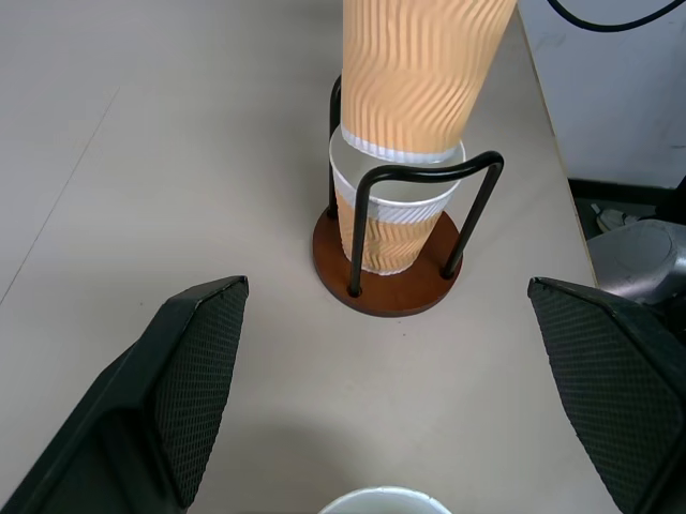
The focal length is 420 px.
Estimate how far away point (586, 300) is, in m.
0.081
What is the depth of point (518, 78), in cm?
39.4
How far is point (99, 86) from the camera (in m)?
0.375
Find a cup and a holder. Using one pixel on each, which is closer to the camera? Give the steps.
Cup: at (418, 56), depth: about 15.6 cm
Holder: at (405, 293), depth: about 27.4 cm
Compare the depths: 15.6 < 27.4
Answer: cup
